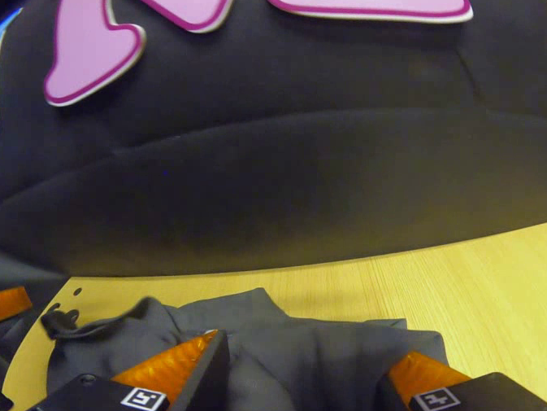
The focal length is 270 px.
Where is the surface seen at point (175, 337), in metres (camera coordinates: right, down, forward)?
(-0.135, 0.196, 0.291)

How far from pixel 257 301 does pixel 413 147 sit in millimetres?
298

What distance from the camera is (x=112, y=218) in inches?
12.73

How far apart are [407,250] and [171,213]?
350 millimetres

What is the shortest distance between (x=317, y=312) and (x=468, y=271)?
0.237 metres

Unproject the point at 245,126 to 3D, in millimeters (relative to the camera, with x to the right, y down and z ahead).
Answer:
(-27, -84, 234)

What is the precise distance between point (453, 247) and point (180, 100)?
44.3 cm

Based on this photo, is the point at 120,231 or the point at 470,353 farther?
the point at 120,231

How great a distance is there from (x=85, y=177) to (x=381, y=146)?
35.4cm

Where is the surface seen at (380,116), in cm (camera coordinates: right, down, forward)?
(9.9, -9.7, 22.0)

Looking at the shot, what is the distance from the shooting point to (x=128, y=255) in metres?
0.390

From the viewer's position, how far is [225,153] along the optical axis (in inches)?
10.02

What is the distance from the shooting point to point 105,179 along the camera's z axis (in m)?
0.276

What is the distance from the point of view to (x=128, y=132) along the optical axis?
23.4 centimetres

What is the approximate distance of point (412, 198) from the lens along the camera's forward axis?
286 mm

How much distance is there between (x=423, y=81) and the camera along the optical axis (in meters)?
0.190

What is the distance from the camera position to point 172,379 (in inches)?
3.29

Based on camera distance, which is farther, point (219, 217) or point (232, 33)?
point (219, 217)

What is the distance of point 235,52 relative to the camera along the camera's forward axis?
185 millimetres

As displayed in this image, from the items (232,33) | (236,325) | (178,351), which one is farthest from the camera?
(236,325)

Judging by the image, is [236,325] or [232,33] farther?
[236,325]

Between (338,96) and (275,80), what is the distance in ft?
0.188

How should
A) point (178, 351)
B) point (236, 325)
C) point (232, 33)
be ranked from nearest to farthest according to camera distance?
point (178, 351) → point (232, 33) → point (236, 325)
